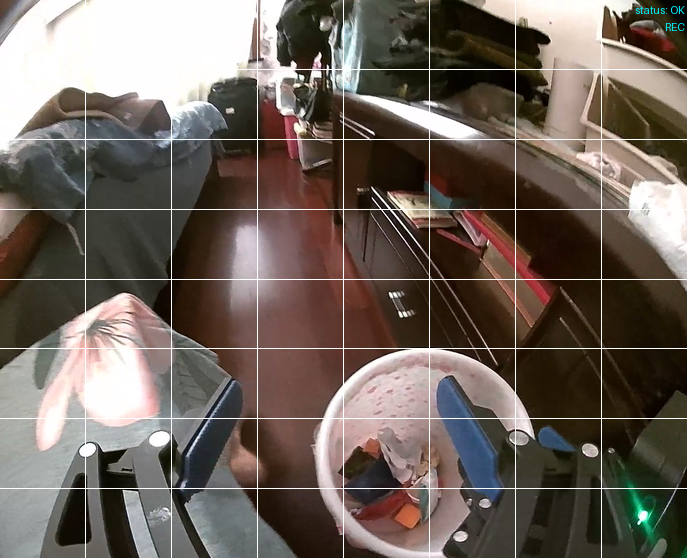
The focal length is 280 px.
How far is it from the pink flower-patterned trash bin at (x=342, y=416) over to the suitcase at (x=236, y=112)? about 2525 millimeters
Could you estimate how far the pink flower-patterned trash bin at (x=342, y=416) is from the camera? about 251 millimeters
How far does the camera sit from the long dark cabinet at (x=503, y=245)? about 398 millimeters
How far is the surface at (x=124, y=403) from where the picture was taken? about 142 millimeters
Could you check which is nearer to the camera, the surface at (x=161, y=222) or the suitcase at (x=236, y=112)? the surface at (x=161, y=222)
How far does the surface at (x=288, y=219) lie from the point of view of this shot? about 1419 millimeters
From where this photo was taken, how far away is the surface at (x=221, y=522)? about 105 millimeters
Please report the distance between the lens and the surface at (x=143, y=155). about 580 millimeters
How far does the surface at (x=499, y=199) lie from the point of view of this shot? about 305 millimeters
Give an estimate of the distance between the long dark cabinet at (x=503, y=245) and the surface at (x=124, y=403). about 506 millimeters
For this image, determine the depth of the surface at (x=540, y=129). about 387 millimeters
